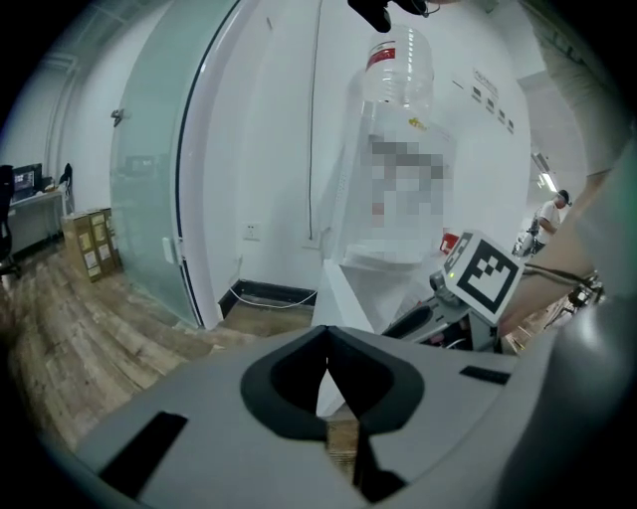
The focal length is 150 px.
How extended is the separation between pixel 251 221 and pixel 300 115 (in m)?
0.501

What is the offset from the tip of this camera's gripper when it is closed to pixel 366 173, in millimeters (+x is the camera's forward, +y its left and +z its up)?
(236, -109, 261)

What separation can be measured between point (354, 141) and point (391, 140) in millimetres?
91

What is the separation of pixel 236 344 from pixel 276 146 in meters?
0.823

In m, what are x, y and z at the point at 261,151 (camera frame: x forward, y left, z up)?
(0.531, 0.249, 0.432)

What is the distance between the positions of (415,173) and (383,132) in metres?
0.142

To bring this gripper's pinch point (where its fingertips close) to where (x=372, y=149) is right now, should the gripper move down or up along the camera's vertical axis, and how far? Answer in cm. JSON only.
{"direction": "up", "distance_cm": 31.5}

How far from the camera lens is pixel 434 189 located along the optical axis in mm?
351

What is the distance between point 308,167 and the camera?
55.8 cm

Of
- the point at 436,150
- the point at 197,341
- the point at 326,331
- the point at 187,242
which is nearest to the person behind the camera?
the point at 326,331

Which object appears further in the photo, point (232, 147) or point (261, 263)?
point (261, 263)

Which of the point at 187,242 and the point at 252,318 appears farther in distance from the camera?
the point at 252,318

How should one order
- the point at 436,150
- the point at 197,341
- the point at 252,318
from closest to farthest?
1. the point at 436,150
2. the point at 197,341
3. the point at 252,318

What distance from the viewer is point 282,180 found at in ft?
1.895

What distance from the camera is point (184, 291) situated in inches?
17.22

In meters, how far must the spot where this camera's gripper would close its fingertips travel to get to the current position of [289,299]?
0.730

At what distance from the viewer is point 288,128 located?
0.495 metres

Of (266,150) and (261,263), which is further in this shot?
(261,263)

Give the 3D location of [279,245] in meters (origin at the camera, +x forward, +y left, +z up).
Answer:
(0.686, 0.195, 0.045)

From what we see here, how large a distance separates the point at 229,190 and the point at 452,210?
1.066m

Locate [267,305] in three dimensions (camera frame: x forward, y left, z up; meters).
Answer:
(0.760, 0.289, -0.276)

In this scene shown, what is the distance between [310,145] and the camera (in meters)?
0.523

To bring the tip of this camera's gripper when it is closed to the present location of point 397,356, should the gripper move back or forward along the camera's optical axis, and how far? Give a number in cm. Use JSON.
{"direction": "back", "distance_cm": 5.1}

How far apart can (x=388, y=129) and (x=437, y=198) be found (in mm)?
236

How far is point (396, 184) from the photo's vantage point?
1.191ft

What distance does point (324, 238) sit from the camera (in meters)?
0.669

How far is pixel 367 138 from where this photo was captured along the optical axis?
29.8cm
